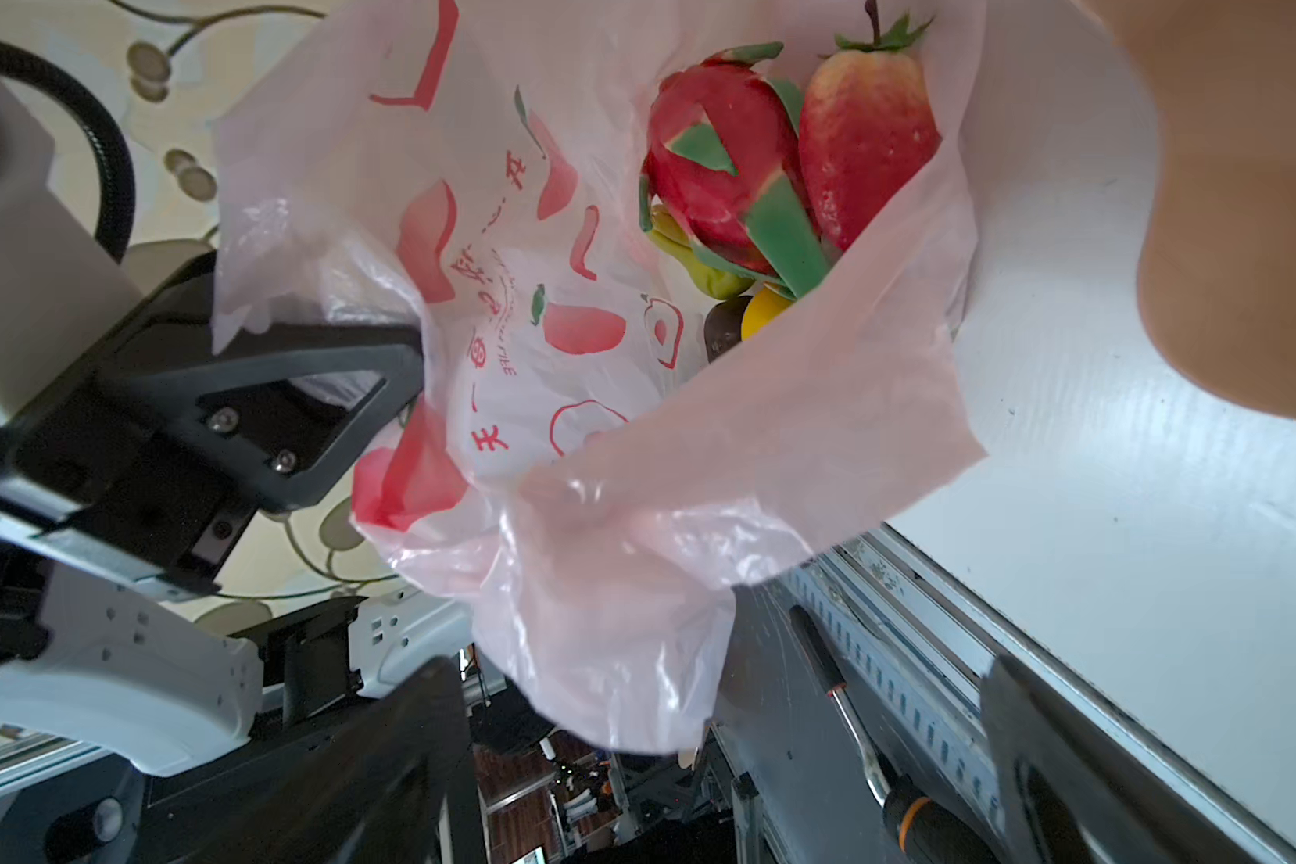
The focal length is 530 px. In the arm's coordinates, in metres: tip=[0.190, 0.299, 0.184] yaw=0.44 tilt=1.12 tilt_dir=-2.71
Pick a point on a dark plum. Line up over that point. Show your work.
Dark plum: pixel (721, 331)
Going straight down, the gripper lands at: (1212, 440)
Offset right in the image ≈ -0.244 m
Offset up in the image ≈ -0.042 m (as if seen from straight overhead; perspective puts the point's pixel above the landing spot)
Image right, in the arm's axes = (cos(yaw), sin(yaw)) = (cos(0.44), sin(0.44)) = (0.905, 0.426)
Image up, in the arm's axes = (-sin(yaw), cos(yaw)) = (-0.426, 0.905)
Move = offset right · image right + offset up · image up = -0.244 · (0.905, 0.426) + (-0.042) · (-0.426, 0.905) = (-0.203, -0.142) m
Target = tip + move = (0.190, 0.299) + (-0.203, -0.142) = (-0.013, 0.157) m
Length of the move = √((-0.203)² + (-0.142)²) = 0.248 m
Lined up before moving (within 0.02 m)? 0.248 ≥ 0.02, so no
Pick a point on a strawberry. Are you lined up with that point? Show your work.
Strawberry: pixel (867, 141)
Going straight down, the gripper lands at: (1212, 440)
Offset right in the image ≈ -0.119 m
Offset up in the image ≈ 0.076 m
Image right, in the arm's axes = (cos(yaw), sin(yaw)) = (cos(0.44), sin(0.44)) = (0.905, 0.426)
Image up, in the arm's axes = (-sin(yaw), cos(yaw)) = (-0.426, 0.905)
Move = offset right · image right + offset up · image up = -0.119 · (0.905, 0.426) + 0.076 · (-0.426, 0.905) = (-0.140, 0.018) m
Target = tip + move = (0.190, 0.299) + (-0.140, 0.018) = (0.050, 0.317) m
Length of the move = √((-0.140)² + 0.018²) = 0.141 m
Lined up (within 0.02 m)? 0.141 ≥ 0.02, so no
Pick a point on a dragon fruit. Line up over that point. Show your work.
Dragon fruit: pixel (718, 155)
Going straight down, the gripper lands at: (1212, 440)
Offset right in the image ≈ -0.184 m
Offset up in the image ≈ 0.068 m
Image right, in the arm's axes = (cos(yaw), sin(yaw)) = (cos(0.44), sin(0.44)) = (0.905, 0.426)
Image up, in the arm's axes = (-sin(yaw), cos(yaw)) = (-0.426, 0.905)
Move = offset right · image right + offset up · image up = -0.184 · (0.905, 0.426) + 0.068 · (-0.426, 0.905) = (-0.195, -0.017) m
Target = tip + move = (0.190, 0.299) + (-0.195, -0.017) = (-0.005, 0.282) m
Length of the move = √((-0.195)² + (-0.017)²) = 0.196 m
Lined up before moving (within 0.02 m)? 0.196 ≥ 0.02, so no
